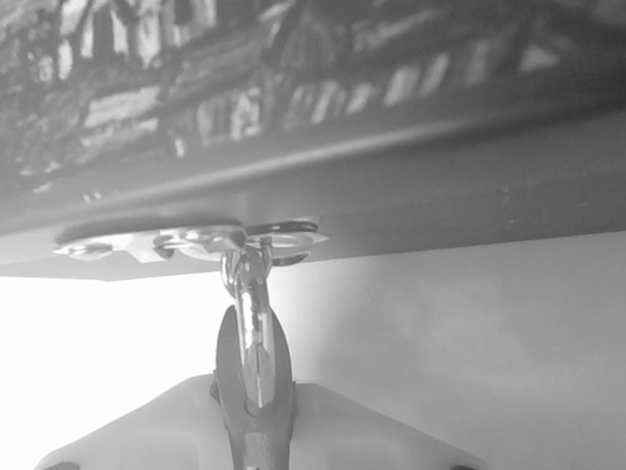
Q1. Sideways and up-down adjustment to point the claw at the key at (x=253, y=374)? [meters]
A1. Left by 0.002 m, then up by 0.026 m

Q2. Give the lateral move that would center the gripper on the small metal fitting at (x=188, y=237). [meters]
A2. Left by 0.010 m

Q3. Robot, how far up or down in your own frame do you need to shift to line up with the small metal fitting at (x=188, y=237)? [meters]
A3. Up by 0.045 m

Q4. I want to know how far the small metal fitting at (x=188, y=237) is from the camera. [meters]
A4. ~0.060 m

